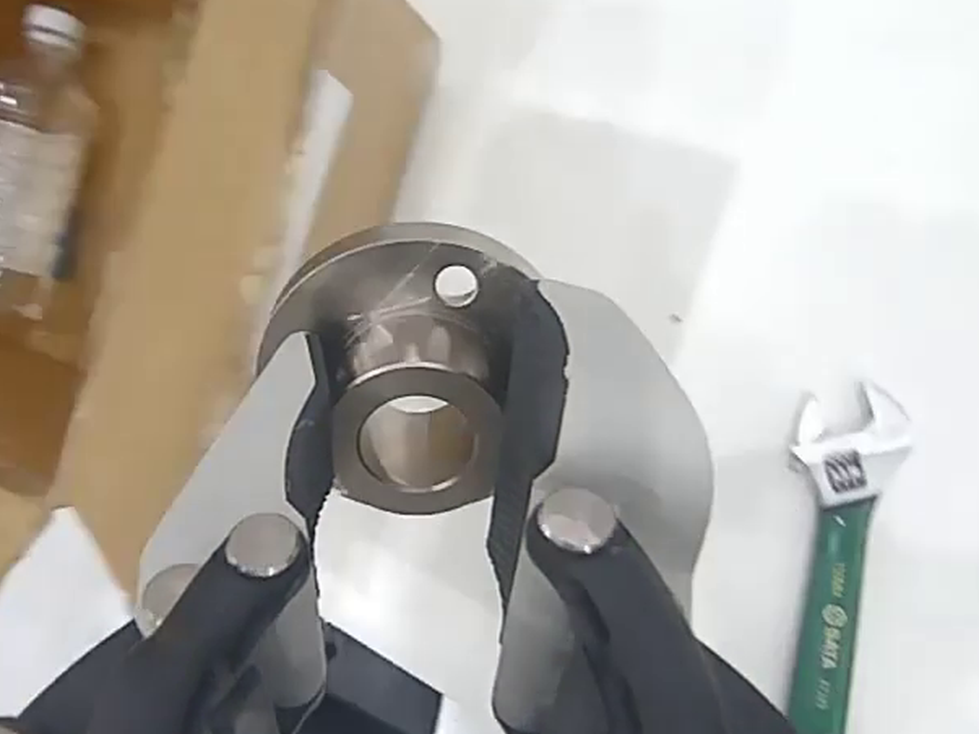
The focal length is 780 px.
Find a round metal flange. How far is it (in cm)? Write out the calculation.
Position in the image: (411, 312)
Edges: (359, 501), (414, 224)
Size in the image = √((414 - 359)² + (501 - 224)²) = 282 px
Actual size ≈ 4.6 cm
Distance = focal length · actual size / size in the image = 780 · 4.6 / 282 = 12.7 cm
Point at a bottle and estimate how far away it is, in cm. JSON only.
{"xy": [7, 241], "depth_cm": 45.1}
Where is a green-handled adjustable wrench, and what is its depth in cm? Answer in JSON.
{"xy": [851, 468], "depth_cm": 30.0}
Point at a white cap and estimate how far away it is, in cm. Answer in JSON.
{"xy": [43, 21], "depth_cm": 44.4}
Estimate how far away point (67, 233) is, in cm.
47.5
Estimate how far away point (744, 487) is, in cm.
32.3
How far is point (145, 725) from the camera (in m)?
0.069
